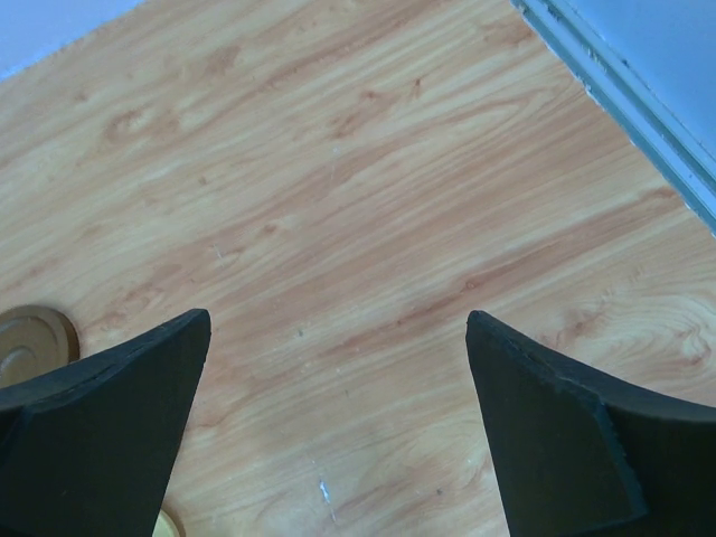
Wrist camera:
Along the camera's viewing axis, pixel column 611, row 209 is 29 cm out.
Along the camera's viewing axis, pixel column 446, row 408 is 27 cm out.
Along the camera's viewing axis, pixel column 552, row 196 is 30 cm out.
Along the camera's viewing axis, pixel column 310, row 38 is 40 cm out.
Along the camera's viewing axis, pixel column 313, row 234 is 33 cm out.
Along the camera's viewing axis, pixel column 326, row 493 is 27 cm out.
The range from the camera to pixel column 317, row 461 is 28 cm.
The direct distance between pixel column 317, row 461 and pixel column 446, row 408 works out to 9 cm.
